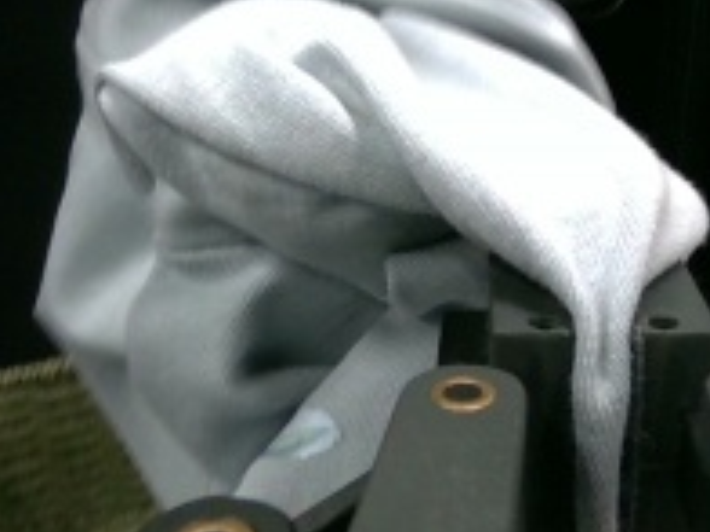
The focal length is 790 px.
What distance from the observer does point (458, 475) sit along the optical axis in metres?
0.063

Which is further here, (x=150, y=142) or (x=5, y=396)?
(x=5, y=396)

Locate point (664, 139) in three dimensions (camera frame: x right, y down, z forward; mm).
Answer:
(602, -246, 1447)

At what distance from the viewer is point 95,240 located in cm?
18.5

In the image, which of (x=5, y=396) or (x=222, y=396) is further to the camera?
(x=5, y=396)

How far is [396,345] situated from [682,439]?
57 mm

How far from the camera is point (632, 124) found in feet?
4.898

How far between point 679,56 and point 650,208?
1.440 m

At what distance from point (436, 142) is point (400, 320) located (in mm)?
43

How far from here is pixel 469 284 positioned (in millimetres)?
113

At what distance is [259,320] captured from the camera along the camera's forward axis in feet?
0.492

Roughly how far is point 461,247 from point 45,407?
395mm

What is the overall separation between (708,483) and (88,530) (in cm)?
47.6

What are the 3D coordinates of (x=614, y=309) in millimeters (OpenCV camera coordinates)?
(29, 5, 85)

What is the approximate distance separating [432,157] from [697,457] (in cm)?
4.6

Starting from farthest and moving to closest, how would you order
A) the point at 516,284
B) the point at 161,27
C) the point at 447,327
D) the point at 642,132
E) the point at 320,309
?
the point at 642,132, the point at 161,27, the point at 320,309, the point at 447,327, the point at 516,284

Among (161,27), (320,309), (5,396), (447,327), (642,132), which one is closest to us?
(447,327)

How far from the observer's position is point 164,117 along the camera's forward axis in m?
0.128

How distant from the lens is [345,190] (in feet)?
0.379

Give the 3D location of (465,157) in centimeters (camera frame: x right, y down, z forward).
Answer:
(1.4, -1.3, 9.4)

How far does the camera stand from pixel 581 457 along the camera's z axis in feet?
0.274

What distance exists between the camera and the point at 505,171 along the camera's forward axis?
93 mm

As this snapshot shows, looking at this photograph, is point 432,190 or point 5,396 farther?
point 5,396
